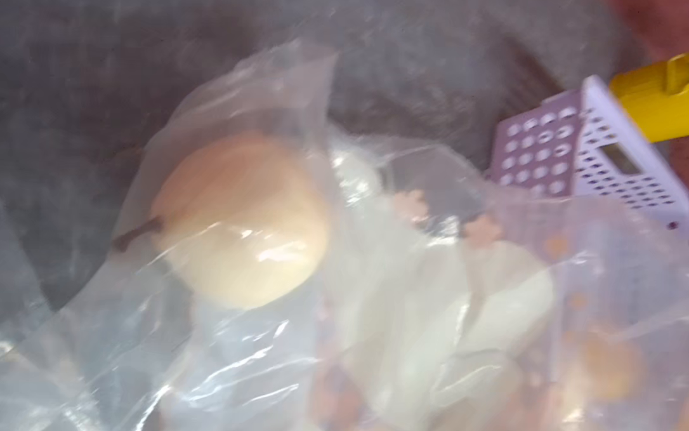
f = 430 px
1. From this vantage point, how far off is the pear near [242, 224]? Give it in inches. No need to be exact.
About 6 in from the camera.
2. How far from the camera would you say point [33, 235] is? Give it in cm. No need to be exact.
Somewhere near 18 cm.
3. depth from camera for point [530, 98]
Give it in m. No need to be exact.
Somewhere near 0.44 m.
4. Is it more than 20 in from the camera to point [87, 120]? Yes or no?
no
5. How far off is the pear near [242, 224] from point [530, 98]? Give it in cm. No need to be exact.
roughly 38 cm
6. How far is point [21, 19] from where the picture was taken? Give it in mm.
About 188 mm from the camera.
